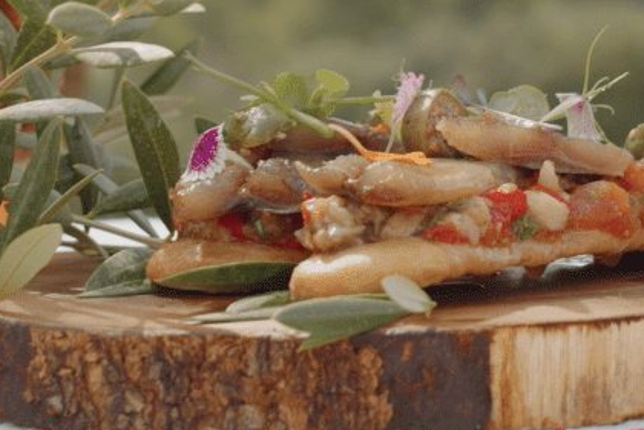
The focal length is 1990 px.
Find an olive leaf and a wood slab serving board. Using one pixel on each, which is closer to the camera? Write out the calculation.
Olive leaf: pixel (152, 148), depth ≈ 62.7 cm
Wood slab serving board: pixel (414, 358), depth ≈ 51.8 cm
Compare the depths: 51.8 < 62.7
Closer: wood slab serving board
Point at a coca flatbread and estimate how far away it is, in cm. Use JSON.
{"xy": [427, 201], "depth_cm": 56.4}
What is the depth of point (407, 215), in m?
0.57
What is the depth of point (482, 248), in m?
0.57
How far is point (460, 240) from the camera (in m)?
0.56
